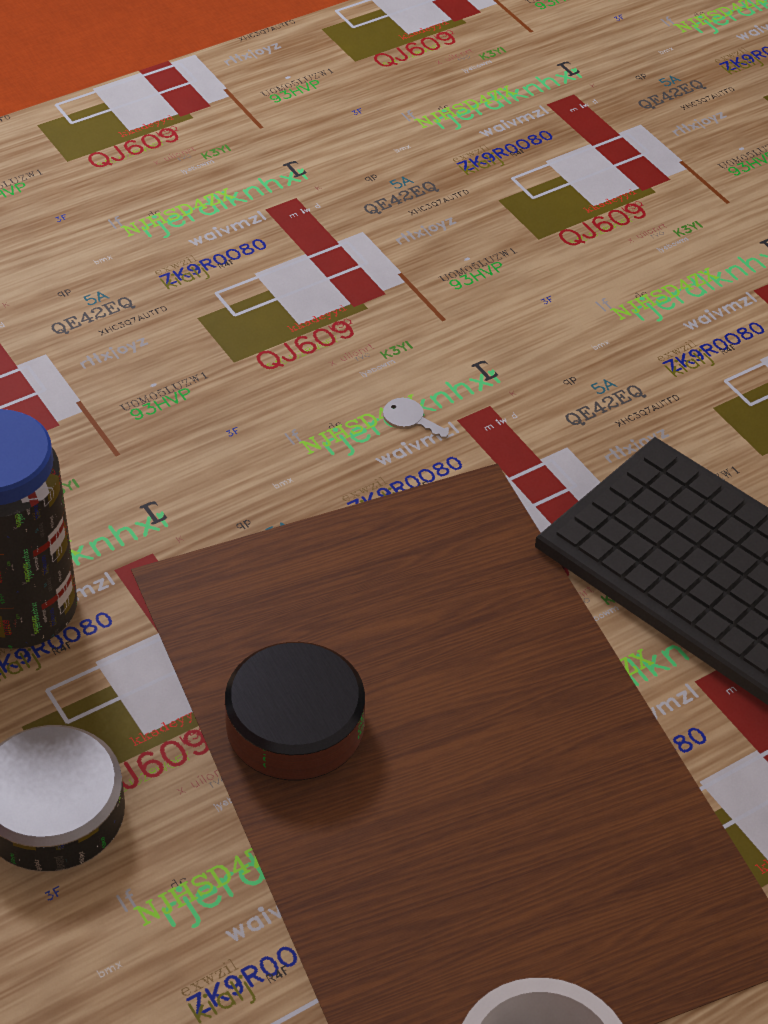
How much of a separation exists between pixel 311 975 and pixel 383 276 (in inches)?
23.44

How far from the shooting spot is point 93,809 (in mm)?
1145

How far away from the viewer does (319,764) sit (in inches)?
46.86

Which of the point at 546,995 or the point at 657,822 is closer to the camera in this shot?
the point at 546,995

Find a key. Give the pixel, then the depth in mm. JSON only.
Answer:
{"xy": [409, 416], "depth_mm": 1411}

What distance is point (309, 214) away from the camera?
5.126ft

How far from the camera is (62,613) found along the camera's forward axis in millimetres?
1259

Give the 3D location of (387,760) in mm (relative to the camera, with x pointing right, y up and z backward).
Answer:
(2, -151, -1214)

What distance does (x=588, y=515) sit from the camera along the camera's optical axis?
133.1 cm

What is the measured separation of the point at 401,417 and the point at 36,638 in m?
0.314

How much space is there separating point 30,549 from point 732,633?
443 millimetres

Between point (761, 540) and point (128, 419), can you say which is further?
point (128, 419)

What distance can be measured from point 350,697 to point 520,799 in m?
0.119

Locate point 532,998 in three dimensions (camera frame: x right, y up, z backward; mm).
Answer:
(79, -260, -1063)

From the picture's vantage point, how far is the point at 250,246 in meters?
1.535

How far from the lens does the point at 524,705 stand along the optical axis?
1.245 m

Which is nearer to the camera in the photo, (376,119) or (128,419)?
(128,419)

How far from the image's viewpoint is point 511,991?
1.058 meters
